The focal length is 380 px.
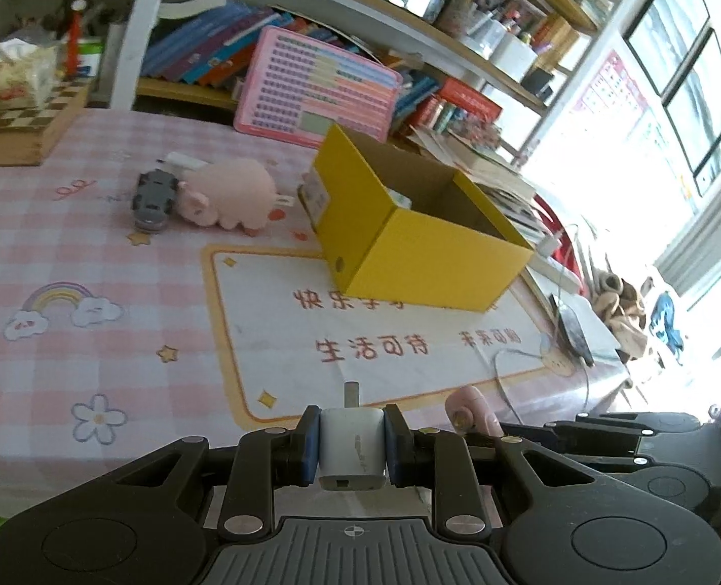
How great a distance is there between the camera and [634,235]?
2.141m

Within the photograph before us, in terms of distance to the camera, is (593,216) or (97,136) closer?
(97,136)

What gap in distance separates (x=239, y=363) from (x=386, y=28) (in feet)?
2.941

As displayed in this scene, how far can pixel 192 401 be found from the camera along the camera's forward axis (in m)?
0.241

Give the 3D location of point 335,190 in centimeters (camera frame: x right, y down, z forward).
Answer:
(-3.0, -12.3, 44.2)

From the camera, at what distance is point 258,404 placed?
0.871 ft

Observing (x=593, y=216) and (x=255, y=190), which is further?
(x=593, y=216)

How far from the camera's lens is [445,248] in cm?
39.7

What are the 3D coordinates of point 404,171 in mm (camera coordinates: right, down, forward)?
(68, -187, 561)

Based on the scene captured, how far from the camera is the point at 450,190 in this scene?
604 mm

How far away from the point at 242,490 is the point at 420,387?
1.003 ft

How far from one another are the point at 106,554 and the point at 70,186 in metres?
0.444

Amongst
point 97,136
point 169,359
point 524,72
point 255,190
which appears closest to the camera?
point 169,359

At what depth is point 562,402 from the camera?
483mm

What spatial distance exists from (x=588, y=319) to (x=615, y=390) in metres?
0.179

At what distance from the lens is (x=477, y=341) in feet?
1.522

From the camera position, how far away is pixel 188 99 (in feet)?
1.891

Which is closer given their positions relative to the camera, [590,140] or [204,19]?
[204,19]

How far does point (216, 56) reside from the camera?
1.928 feet

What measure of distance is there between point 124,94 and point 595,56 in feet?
3.566

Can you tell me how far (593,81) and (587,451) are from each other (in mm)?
1570

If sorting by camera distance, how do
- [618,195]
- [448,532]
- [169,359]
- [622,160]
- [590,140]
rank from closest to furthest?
[448,532], [169,359], [590,140], [622,160], [618,195]

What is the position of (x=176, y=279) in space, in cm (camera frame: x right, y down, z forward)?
(-16.7, -1.5, 31.5)
